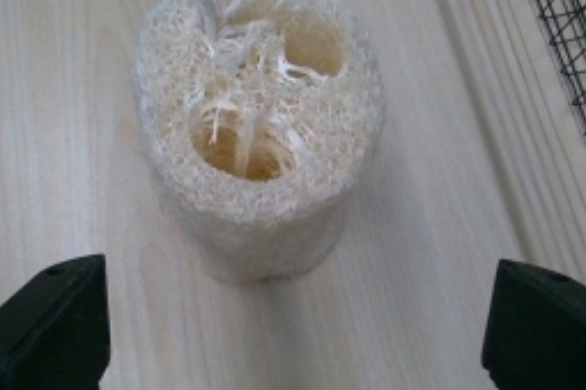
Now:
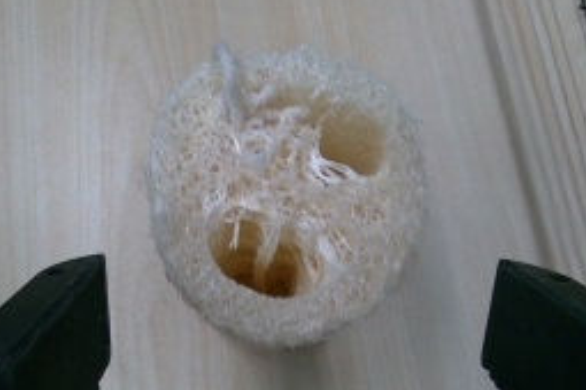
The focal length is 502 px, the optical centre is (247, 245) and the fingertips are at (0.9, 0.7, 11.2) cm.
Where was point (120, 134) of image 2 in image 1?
[104, 96]
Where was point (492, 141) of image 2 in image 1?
[449, 85]
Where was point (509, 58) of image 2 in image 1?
[458, 12]
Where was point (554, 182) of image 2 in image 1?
[508, 119]
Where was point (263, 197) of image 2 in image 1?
[237, 94]
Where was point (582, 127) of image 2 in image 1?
[529, 68]
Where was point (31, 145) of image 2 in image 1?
[19, 112]
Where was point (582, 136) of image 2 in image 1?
[529, 77]
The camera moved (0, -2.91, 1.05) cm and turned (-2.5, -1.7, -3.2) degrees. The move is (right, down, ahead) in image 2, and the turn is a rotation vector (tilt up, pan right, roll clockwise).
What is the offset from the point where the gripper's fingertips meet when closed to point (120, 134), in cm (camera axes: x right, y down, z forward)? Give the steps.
Match in image 1: (104, 96)
Lens distortion: small
Without the rotation = (104, 96) rotated by (2.5, 1.7, 3.2) degrees = (127, 66)
Disparity in y = 66 − 134 = -68 px
Pixels from centre = 66 − 245 = -179 px
Depth = (focal length × move down − pixels from centre × move ahead) ÷ disparity = (502 × (-2.91) − (-179) × 1.05) ÷ (-68) = (-1460.82 − (-187.95)) ÷ (-68) = -1272.87 ÷ (-68) = 18.7 cm
Right of the camera = (x − centre x) × depth ÷ focal length = (120 − 247) × 18.7 ÷ 502 = -4.7 cm
Down from the camera = (y − centre y) × depth ÷ focal length = (134 − 245) × 18.7 ÷ 502 = -4.1 cm
Offset = (right, down, depth) − fingertips = (-4.7, -4.1, 18.7) − (0.9, 0.7, 11.2) = (-5.6, -4.8, 7.5) cm
Would closing now pinch that exact spot? no
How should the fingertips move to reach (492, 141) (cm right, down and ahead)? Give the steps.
Match in image 1: (449, 85)
Lens distortion: small
Without the rotation = (449, 85) rotated by (2.5, 1.7, 3.2) degrees = (479, 71)
Disparity in y = 71 − 141 = -70 px
Pixels from centre = 71 − 245 = -174 px
Depth = (focal length × move down − pixels from centre × move ahead) ÷ disparity = (502 × (-2.91) − (-174) × 1.05) ÷ (-70) = (-1460.82 − (-182.7)) ÷ (-70) = -1278.12 ÷ (-70) = 18.3 cm
Right of the camera = (x − centre x) × depth ÷ focal length = (492 − 247) × 18.3 ÷ 502 = 8.9 cm
Down from the camera = (y − centre y) × depth ÷ focal length = (141 − 245) × 18.3 ÷ 502 = -3.8 cm
Offset = (right, down, depth) − fingertips = (8.9, -3.8, 18.3) − (0.9, 0.7, 11.2) = (8.0, -4.5, 7.1) cm
Would closing now pinch that exact spot? no
